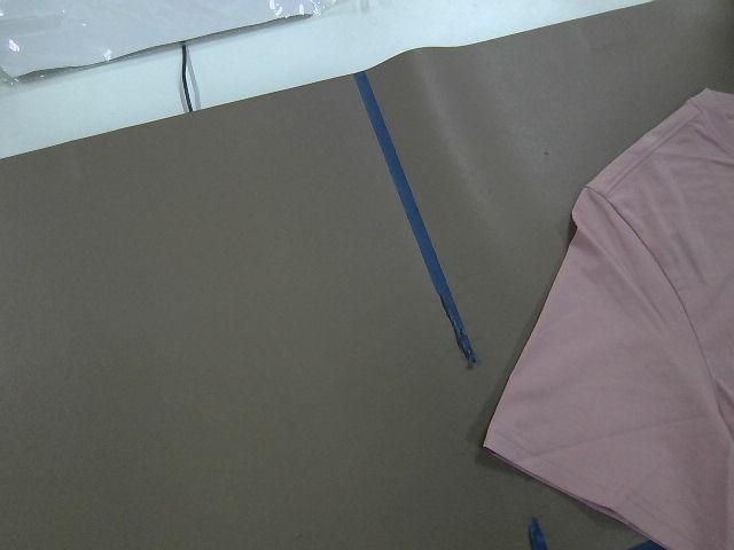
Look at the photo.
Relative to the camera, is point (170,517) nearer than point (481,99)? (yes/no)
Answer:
Yes.
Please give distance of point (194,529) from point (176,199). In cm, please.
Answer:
22.8
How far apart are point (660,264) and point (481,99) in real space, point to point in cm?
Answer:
19.1
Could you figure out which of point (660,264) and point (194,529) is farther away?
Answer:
point (660,264)
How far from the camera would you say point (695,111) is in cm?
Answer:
44.7
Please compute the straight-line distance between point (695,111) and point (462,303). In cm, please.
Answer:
26.8
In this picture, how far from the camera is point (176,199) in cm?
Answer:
39.9
